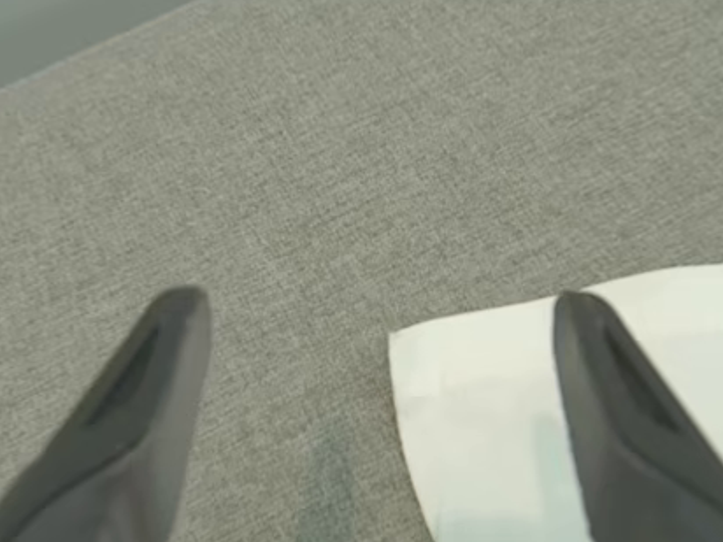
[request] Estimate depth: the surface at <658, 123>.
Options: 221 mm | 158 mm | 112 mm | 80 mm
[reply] 221 mm
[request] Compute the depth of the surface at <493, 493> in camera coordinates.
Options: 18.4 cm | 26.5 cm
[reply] 18.4 cm
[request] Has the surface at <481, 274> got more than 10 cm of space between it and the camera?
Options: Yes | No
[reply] Yes
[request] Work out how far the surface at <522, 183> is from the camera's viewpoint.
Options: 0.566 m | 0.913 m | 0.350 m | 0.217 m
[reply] 0.217 m
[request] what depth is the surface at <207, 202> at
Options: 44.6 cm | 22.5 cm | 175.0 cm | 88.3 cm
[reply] 22.5 cm
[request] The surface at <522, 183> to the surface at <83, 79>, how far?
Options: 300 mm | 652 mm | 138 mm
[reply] 138 mm
